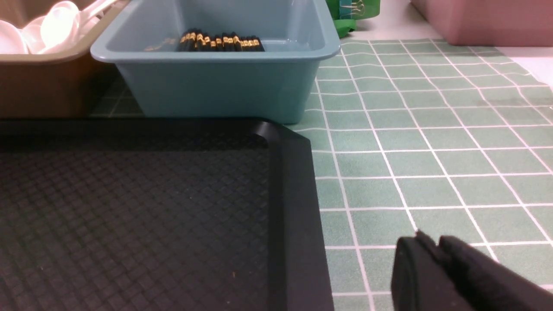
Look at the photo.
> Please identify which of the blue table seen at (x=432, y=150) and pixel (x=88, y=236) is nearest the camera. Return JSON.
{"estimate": "pixel (x=88, y=236)"}
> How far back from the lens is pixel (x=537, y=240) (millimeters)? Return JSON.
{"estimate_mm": 297}
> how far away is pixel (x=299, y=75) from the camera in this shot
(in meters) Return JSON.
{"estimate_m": 0.378}
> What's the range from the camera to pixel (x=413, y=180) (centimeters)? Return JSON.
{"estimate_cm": 35.0}
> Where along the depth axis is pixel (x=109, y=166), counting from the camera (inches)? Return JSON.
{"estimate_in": 14.1}
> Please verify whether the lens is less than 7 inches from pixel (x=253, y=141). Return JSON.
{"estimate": false}
